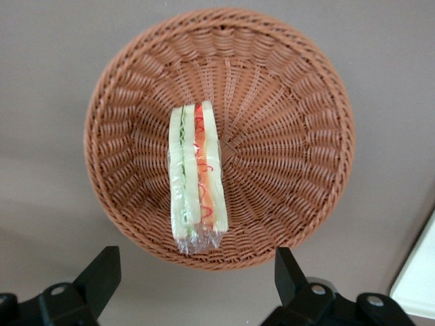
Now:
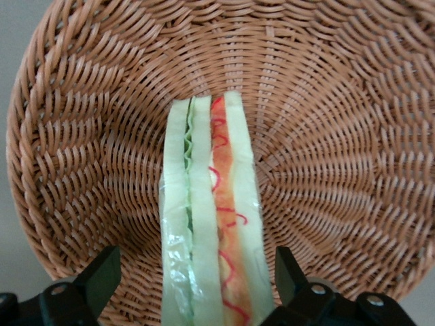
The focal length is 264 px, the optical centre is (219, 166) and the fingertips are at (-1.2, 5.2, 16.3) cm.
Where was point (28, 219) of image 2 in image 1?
[95, 180]
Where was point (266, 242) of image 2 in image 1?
[238, 194]
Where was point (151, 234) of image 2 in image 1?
[164, 192]
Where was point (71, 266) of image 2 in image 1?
[119, 209]
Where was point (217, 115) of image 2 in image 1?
[198, 115]
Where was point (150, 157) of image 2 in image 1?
[161, 143]
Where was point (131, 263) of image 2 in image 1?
[153, 212]
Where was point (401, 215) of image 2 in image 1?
[320, 170]
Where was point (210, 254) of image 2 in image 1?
[194, 185]
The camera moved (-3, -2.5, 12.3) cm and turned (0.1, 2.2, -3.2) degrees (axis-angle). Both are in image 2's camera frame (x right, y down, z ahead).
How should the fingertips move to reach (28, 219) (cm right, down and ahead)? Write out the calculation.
Match in image 1: (95, 180)
Lens distortion: small
Corrected for the turn = (95, 180) rotated by (-0.1, -2.2, 3.2) degrees = (82, 173)
Shift in x = 82 - 28 = 54 px
Pixels from centre = 82 - 219 = -137 px
Depth = (focal length * move right - pixels from centre * move ahead) / shift = (264 * (-3) - (-137) * 12.3) / 54 = (-792 - (-1685.1)) / 54 = 893.1 / 54 = 16.5 cm
Right of the camera = (x - centre x) * depth / focal length = (28 - 219) * 16.5 / 264 = -11.9 cm
Down from the camera = (y - centre y) * depth / focal length = (219 - 166) * 16.5 / 264 = 3.3 cm
From the fingertips = (right, down, depth) - fingertips = (-11.9, 3.3, 16.5) - (-1.2, 5.2, 16.3) = (-10.7, -1.9, 0.2) cm
If I closed now, would that point be between the fingertips? no
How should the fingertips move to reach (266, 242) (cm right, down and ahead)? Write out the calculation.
Match in image 1: (238, 194)
Lens distortion: small
Corrected for the turn = (238, 194) rotated by (-0.1, -2.2, 3.2) degrees = (226, 195)
Shift in y = 195 - 242 = -47 px
Pixels from centre = 195 - 166 = 29 px
Depth = (focal length * move down - pixels from centre * move ahead) / shift = (264 * (-2.5) - 29 * 12.3) / (-47) = (-660 - 356.7) / (-47) = -1016.7 / (-47) = 21.6 cm
Right of the camera = (x - centre x) * depth / focal length = (266 - 219) * 21.6 / 264 = 3.8 cm
Down from the camera = (y - centre y) * depth / focal length = (242 - 166) * 21.6 / 264 = 6.2 cm
From the fingertips = (right, down, depth) - fingertips = (3.8, 6.2, 21.6) - (-1.2, 5.2, 16.3) = (5.0, 1.0, 5.3) cm
If I closed now, would that point be between the fingertips? no
